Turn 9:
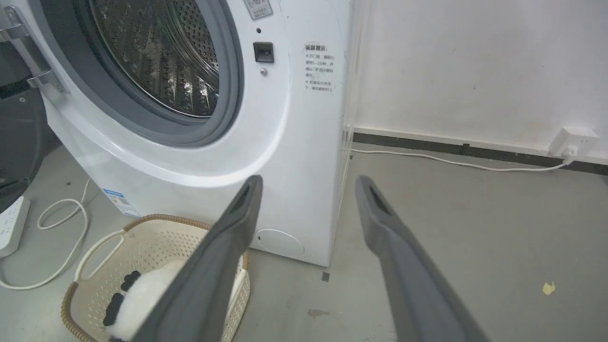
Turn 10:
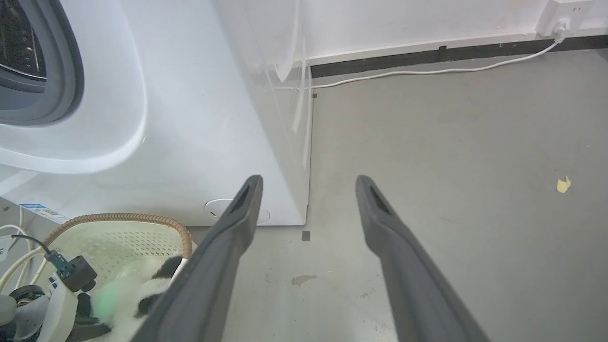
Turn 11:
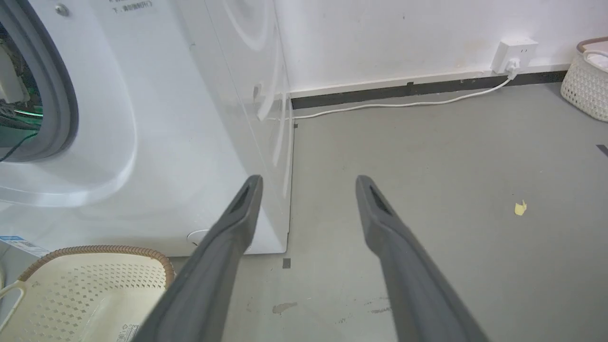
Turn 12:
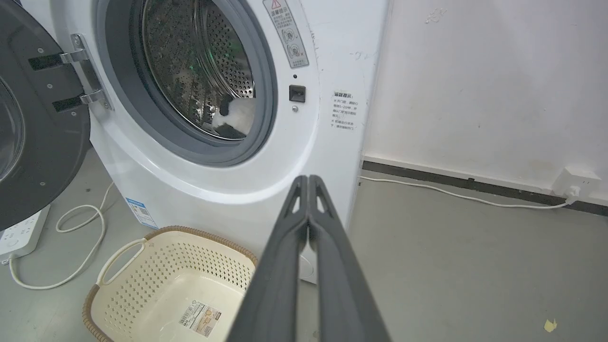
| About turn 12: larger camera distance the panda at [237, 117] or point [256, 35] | The panda at [237, 117]. |
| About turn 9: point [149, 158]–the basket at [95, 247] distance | 20.2cm. |
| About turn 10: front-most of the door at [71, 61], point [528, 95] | The door at [71, 61]. |
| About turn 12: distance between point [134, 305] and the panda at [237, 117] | 48.6cm. |
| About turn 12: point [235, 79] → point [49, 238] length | 83.3cm. |
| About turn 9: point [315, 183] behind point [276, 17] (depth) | 12.2cm. |
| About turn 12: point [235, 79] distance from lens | 47.4cm. |
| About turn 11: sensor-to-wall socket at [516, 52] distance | 69.7cm. |
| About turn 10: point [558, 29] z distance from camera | 59.0cm. |
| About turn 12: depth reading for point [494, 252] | 66.4cm. |
